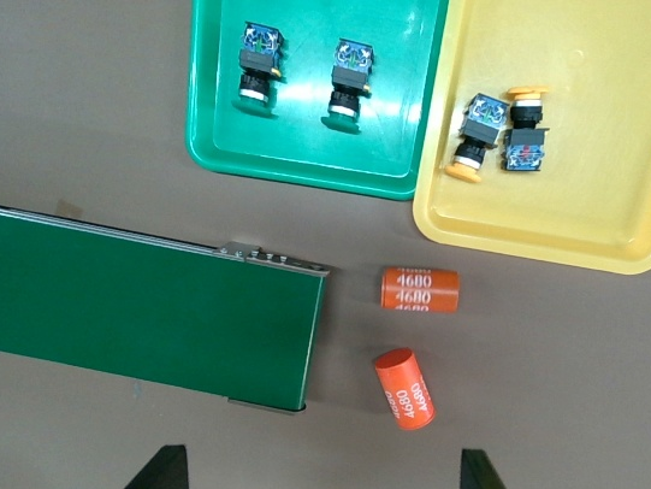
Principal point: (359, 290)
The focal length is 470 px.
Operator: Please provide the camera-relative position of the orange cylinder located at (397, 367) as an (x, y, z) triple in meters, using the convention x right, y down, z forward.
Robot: (0.041, 0.083, 0.503)
